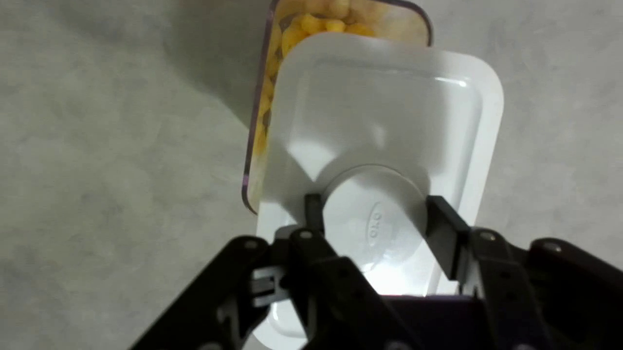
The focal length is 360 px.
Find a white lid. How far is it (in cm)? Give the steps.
Position in the image: (388, 107)
Edge pixels: (268, 142), (484, 187)
Size in the image = sqrt((484 - 268)^2 + (187 - 142)^2) = 221 px
Physical size ≈ 11.6 cm
Distance = focal length * physical size / size in the image = 360 * 11.6 / 221 = 18.9 cm
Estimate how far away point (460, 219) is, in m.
0.141
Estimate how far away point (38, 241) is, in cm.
42.3
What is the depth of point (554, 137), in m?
0.399
